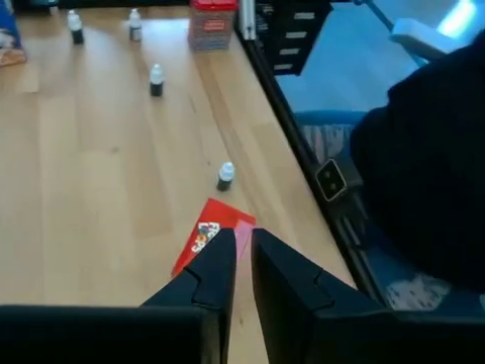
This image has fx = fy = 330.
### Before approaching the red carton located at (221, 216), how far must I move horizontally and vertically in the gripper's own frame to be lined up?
0.1 inches left / 2.2 inches down

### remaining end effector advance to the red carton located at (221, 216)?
5.5 inches

